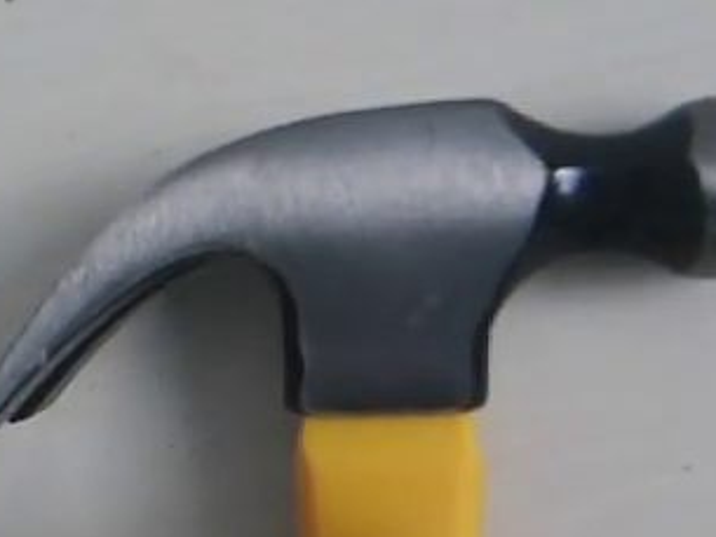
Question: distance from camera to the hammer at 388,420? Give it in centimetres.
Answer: 14.7

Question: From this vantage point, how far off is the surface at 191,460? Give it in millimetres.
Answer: 176

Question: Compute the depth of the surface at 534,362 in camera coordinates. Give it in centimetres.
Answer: 17.0

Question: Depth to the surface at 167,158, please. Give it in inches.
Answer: 6.9

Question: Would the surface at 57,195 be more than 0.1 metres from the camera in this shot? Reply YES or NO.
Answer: YES

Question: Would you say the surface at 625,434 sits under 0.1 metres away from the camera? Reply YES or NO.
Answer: NO

